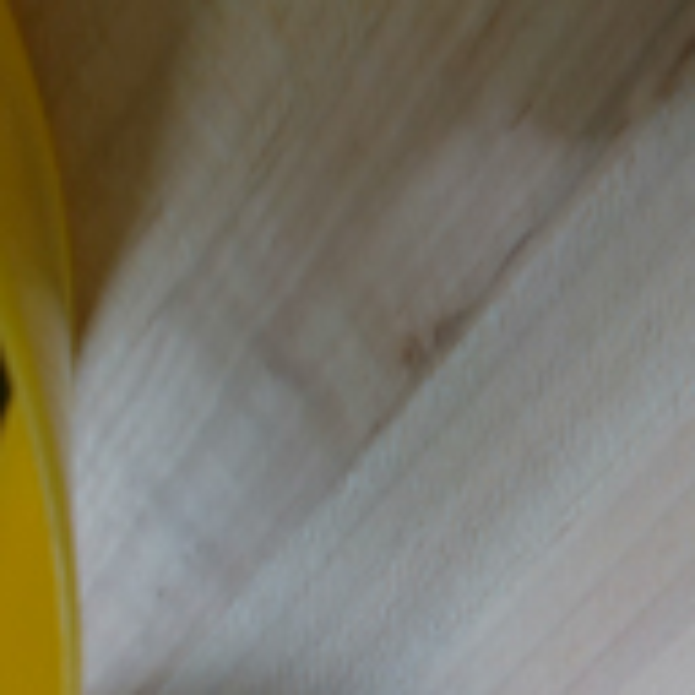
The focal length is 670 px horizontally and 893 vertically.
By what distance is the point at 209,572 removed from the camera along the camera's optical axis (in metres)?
0.110

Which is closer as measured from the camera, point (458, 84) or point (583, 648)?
point (458, 84)

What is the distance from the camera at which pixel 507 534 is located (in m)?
0.114

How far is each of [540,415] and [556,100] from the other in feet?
0.121

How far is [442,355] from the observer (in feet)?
0.332

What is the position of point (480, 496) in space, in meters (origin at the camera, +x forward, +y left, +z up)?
(0.111, -0.022, -0.019)

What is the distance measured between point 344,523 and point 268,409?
0.021 meters

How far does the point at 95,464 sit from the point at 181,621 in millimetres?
26

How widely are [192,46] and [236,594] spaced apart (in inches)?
2.58

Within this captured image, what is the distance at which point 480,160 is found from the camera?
9.2cm

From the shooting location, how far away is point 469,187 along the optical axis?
9.3cm

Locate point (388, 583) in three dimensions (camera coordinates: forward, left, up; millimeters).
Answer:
(115, -7, -31)

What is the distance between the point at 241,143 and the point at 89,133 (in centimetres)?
1.9

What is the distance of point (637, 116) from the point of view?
0.092 m

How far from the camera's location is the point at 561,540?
0.380 ft

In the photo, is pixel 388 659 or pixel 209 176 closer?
pixel 209 176

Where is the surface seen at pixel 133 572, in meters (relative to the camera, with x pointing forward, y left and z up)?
(0.109, 0.035, -0.027)

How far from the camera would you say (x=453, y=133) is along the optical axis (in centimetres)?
9.0

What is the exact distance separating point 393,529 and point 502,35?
2.34 inches

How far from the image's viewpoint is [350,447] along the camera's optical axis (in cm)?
10.5
